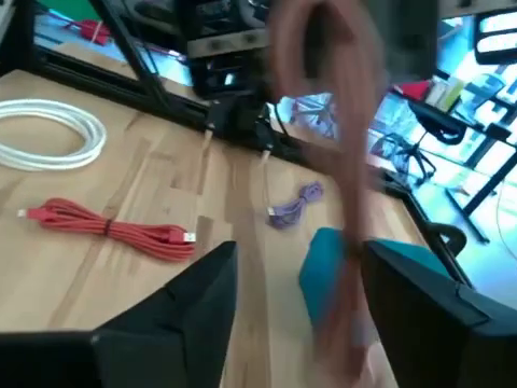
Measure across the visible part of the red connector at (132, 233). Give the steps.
Physical size ≈ 15.7 cm
Endpoints: (28, 209), (192, 248)
Apparent size = √((192 - 28)² + (248 - 209)²) = 169 px
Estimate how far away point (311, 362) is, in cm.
33.4
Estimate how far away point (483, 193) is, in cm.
301.5
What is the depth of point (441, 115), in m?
2.222
